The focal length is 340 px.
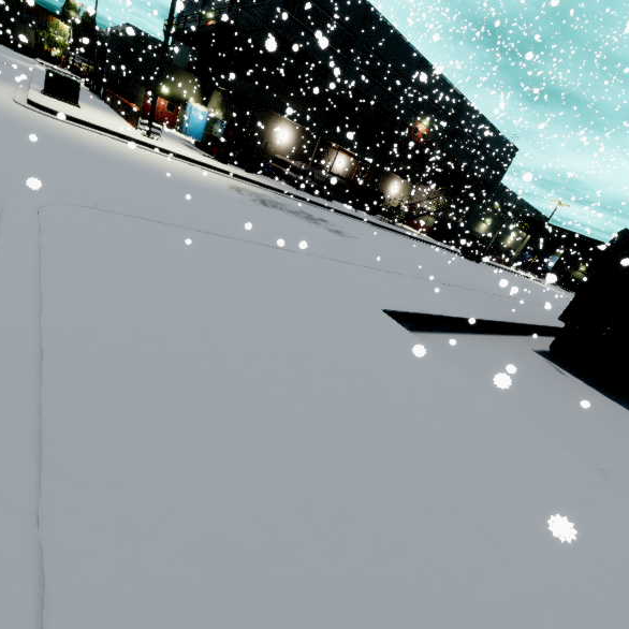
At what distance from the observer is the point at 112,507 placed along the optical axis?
5.58 ft

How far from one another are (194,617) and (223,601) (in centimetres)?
13

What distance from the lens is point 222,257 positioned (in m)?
5.60

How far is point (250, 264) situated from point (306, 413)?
349cm

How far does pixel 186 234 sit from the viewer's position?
5907 millimetres

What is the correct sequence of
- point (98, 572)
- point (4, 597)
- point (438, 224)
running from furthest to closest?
1. point (438, 224)
2. point (98, 572)
3. point (4, 597)

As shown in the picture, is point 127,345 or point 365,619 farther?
point 127,345

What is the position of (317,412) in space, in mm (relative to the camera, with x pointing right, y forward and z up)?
(24, 2983, -847)

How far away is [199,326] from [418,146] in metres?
37.3

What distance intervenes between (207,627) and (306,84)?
1326 inches

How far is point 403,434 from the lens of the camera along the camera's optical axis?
3.23 metres

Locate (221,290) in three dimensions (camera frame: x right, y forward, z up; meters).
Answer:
(-1.20, 4.44, 0.32)

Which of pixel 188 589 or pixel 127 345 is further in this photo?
pixel 127 345

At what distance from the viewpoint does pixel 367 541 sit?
2.09 metres

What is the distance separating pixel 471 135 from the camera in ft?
140

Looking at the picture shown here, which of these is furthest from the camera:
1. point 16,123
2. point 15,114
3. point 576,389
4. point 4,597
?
point 15,114

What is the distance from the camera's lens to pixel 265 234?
30.9ft

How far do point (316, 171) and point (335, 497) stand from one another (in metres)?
29.8

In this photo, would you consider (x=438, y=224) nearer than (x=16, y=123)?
No

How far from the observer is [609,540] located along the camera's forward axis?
3030 mm

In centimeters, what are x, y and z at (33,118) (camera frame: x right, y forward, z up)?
(-929, 1122, 649)

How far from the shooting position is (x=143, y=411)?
2.27 meters

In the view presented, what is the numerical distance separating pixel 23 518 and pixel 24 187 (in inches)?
245
